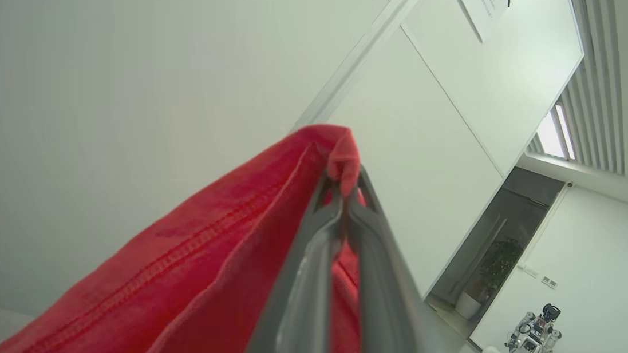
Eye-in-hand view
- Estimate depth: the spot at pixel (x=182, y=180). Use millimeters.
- 674 mm
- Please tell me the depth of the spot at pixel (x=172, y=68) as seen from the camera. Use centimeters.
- 58.3 cm
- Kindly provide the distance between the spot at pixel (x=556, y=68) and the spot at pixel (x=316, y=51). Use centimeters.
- 108.7 cm
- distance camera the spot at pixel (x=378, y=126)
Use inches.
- 33.4 in
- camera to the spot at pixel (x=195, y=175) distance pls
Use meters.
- 0.682 m
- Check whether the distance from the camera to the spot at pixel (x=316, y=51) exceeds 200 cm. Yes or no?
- No
